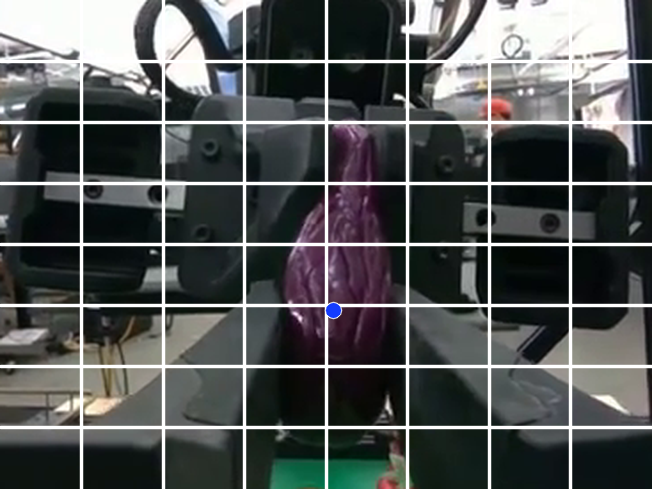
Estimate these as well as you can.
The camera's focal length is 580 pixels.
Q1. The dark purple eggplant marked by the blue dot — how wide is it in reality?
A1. 18 millimeters.

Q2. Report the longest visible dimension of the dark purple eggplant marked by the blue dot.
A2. 56 millimeters.

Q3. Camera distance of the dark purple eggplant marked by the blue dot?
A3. 93 millimeters.

